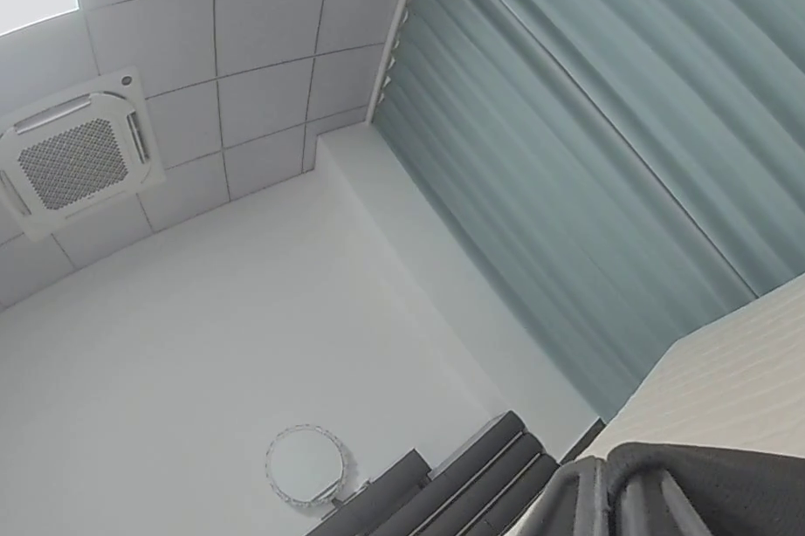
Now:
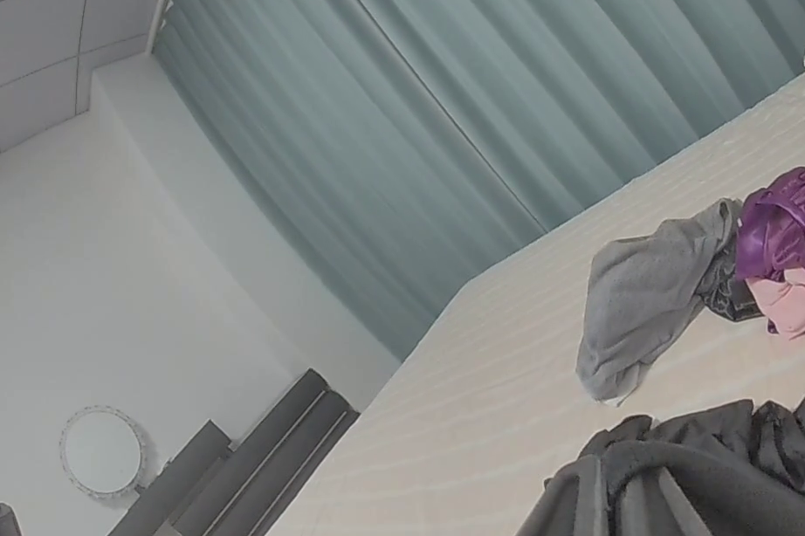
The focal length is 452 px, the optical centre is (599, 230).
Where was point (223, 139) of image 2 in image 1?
[440, 199]
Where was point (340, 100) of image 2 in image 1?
[554, 168]
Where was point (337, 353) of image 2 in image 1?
[535, 398]
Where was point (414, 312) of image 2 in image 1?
[612, 366]
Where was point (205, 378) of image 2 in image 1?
[411, 410]
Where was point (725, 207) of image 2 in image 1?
out of view
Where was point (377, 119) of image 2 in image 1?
[590, 185]
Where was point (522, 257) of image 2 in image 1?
[736, 320]
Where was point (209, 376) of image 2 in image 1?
[414, 409]
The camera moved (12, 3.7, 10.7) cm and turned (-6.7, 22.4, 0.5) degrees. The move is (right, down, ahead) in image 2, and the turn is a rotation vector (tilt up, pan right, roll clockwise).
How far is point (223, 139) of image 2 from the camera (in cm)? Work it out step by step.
In image 1: (440, 199)
Lens distortion: too large to triangulate
Depth ≈ 228.3 cm
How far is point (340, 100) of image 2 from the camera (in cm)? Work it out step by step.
In image 1: (554, 168)
Lens distortion: too large to triangulate
Depth ≈ 193.1 cm
